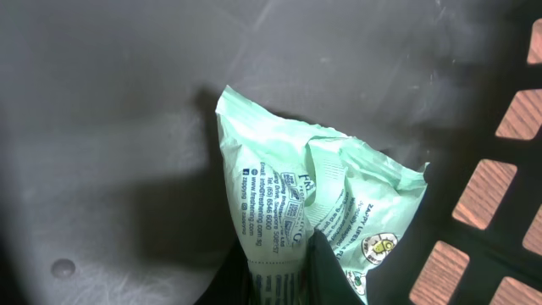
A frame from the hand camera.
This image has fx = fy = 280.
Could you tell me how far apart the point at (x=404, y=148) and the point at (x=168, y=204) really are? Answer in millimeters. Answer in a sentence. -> The estimated distance from the point at (x=168, y=204) to the point at (x=404, y=148) is 99 mm.
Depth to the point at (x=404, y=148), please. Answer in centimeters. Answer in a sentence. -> From the lens, the point at (x=404, y=148) is about 12.0 cm away.
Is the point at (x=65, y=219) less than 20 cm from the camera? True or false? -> true
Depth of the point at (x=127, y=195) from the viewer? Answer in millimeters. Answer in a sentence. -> Seen from the camera, the point at (x=127, y=195) lies at a depth of 91 mm.
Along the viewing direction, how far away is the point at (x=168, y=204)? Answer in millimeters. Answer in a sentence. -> Looking through the camera, the point at (x=168, y=204) is about 96 mm away.
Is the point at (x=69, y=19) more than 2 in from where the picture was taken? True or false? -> true
